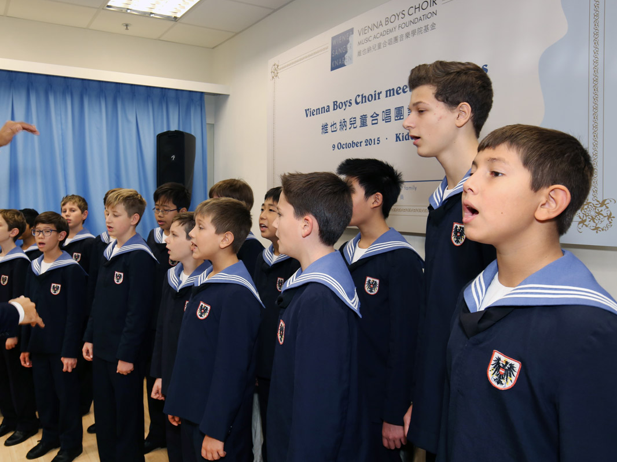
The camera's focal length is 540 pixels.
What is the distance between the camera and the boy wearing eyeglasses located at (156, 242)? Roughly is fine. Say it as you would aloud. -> three hundred twenty-six centimetres
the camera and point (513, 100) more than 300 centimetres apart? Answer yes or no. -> no
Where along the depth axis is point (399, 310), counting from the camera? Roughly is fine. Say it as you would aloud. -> one hundred eighty-three centimetres
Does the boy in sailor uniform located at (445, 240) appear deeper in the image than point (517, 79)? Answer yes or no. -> no
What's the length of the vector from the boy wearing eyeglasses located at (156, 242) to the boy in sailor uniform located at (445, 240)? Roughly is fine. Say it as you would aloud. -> two hundred seven centimetres
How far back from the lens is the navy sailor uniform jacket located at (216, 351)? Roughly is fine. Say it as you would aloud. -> one hundred eighty-four centimetres
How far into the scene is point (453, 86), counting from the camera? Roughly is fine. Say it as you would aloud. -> one hundred fifty-seven centimetres
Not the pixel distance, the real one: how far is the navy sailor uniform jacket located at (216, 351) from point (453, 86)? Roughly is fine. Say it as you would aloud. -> one hundred thirteen centimetres
